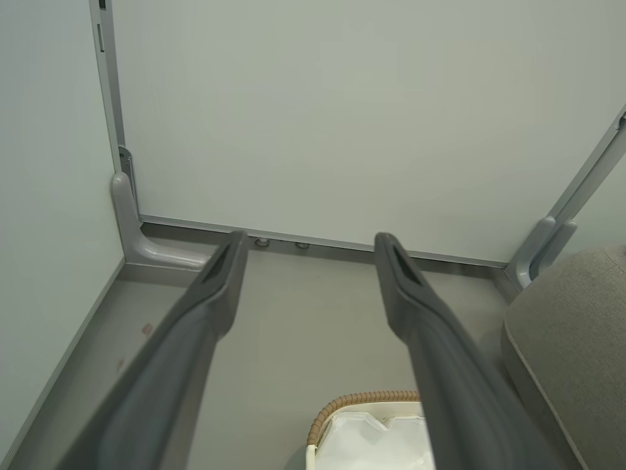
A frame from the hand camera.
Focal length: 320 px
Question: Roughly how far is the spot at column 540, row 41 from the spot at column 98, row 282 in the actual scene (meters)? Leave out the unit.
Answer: 0.853

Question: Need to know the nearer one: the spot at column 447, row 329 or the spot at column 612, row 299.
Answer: spot at column 447, row 329

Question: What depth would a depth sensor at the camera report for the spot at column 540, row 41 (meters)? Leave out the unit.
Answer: 0.536

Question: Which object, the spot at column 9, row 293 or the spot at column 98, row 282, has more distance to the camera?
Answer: spot at column 98, row 282

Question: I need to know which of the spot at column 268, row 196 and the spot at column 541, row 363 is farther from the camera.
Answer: spot at column 268, row 196

